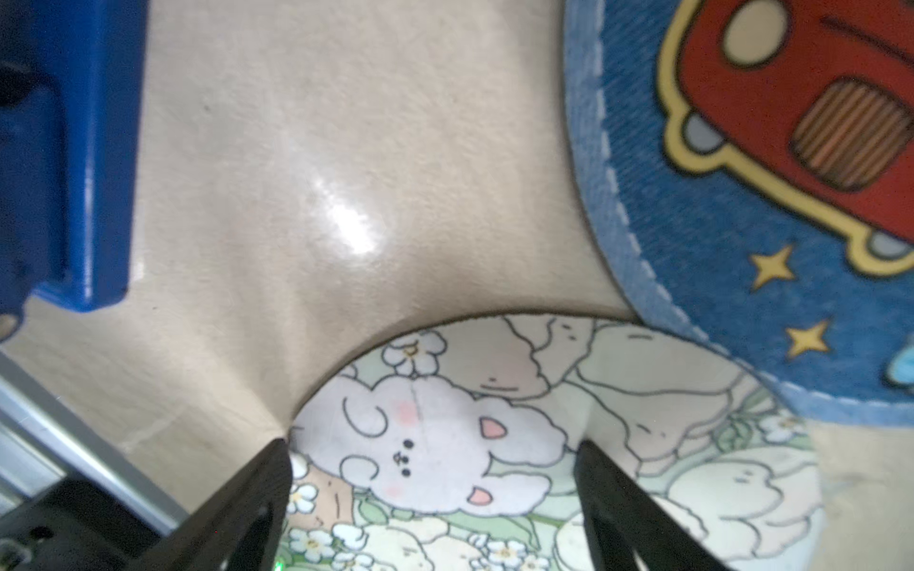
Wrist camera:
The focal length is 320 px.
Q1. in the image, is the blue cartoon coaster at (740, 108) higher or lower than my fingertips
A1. higher

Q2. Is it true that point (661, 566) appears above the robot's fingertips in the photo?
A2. no

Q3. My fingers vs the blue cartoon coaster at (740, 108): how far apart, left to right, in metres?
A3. right by 0.050 metres

